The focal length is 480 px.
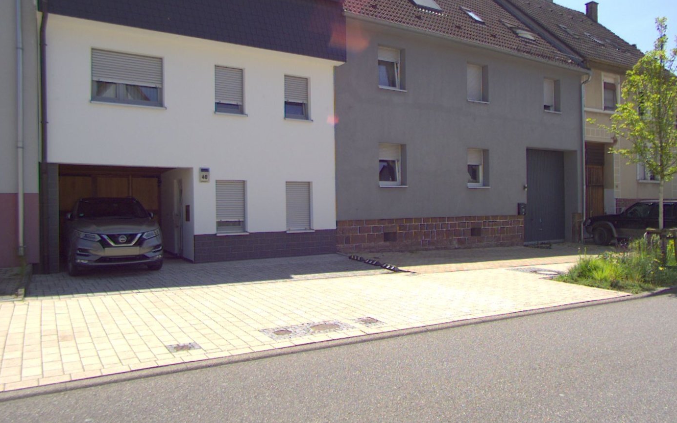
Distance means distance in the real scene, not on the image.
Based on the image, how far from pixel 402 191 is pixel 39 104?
32.4 ft

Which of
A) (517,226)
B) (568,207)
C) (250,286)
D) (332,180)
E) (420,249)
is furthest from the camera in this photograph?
(568,207)

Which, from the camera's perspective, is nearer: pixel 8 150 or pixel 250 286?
pixel 250 286

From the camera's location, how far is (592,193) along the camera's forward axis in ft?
71.9

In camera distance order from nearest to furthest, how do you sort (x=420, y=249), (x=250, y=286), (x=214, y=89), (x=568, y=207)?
(x=250, y=286), (x=214, y=89), (x=420, y=249), (x=568, y=207)

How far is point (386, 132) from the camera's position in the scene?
47.8 ft

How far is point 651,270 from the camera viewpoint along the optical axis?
9.96 metres

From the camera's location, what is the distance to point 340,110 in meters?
13.6

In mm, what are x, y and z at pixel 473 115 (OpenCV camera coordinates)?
(4593, -3171, 16674)

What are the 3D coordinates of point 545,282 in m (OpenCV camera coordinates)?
(3.96, 1.31, 9.45)

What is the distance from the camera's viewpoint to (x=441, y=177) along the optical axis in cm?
1586

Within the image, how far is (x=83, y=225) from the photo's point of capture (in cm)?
1070

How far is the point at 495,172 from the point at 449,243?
312cm

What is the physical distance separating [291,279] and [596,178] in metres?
18.2

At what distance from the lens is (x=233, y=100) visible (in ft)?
39.6

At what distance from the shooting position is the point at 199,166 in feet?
37.5

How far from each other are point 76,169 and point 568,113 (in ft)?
59.3

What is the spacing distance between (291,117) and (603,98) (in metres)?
15.7

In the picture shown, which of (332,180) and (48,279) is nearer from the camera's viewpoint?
(48,279)

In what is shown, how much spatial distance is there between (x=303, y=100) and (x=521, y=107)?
29.9 ft

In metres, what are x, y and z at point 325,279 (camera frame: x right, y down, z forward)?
(-0.27, 1.25, 9.22)

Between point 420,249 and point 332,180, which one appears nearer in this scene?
point 332,180

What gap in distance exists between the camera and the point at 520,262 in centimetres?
1253
